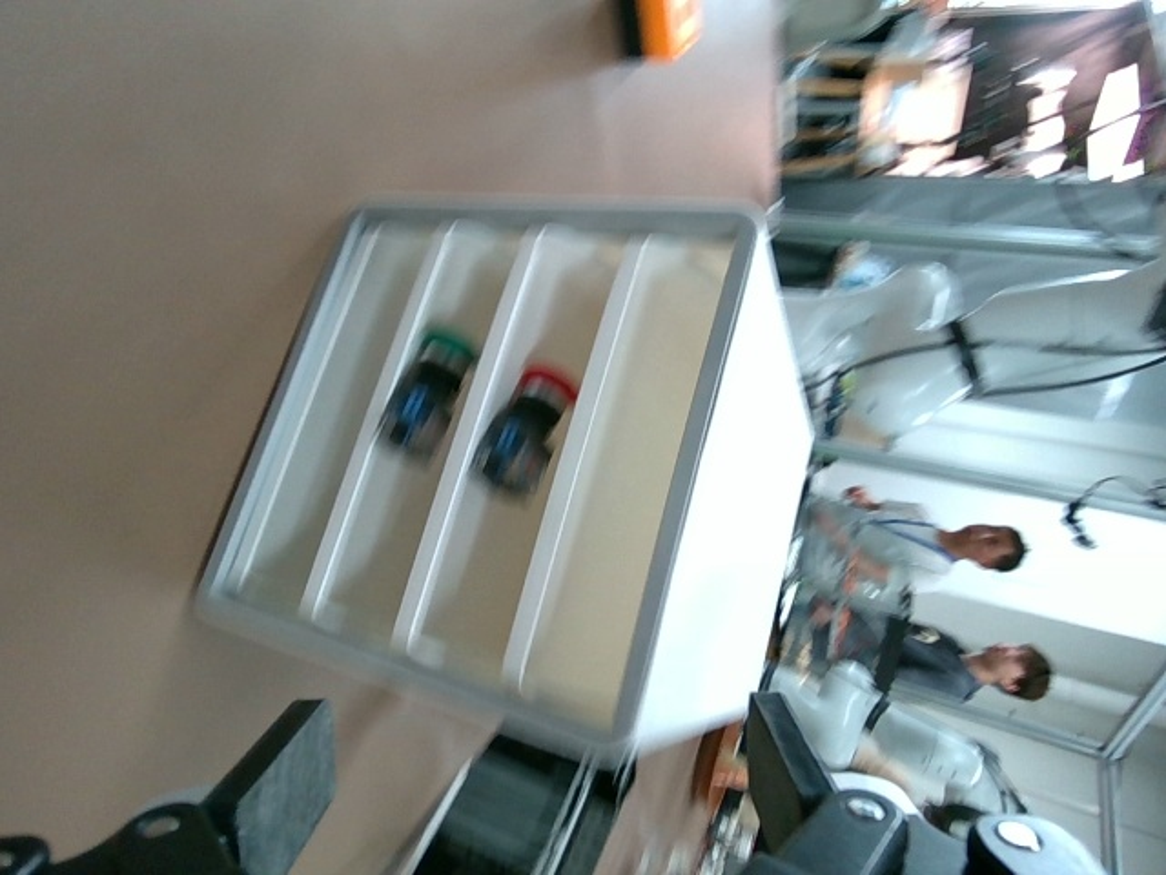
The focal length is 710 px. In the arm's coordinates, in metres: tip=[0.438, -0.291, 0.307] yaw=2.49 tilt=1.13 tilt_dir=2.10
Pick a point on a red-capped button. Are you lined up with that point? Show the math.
Red-capped button: at (525, 420)
Going straight down, the gripper lands: left of the picture
Offset right in the picture: about 0.216 m
Offset up in the picture: about -0.034 m
Picture right, in the arm's axes = (cos(yaw), sin(yaw)) = (cos(2.49), sin(2.49)) = (-0.795, 0.606)
Picture up, in the arm's axes = (-sin(yaw), cos(yaw)) = (-0.606, -0.795)
Move = offset right * picture right + offset up * picture up = 0.216 * (-0.795, 0.606) + (-0.034) * (-0.606, -0.795) = (-0.151, 0.158) m
Target = tip + move = (0.438, -0.291) + (-0.151, 0.158) = (0.287, -0.133) m
Length of the move = sqrt((-0.151)^2 + 0.158^2) = 0.219 m
Lined up (within 0.02 m)? 0.219 >= 0.02, so no
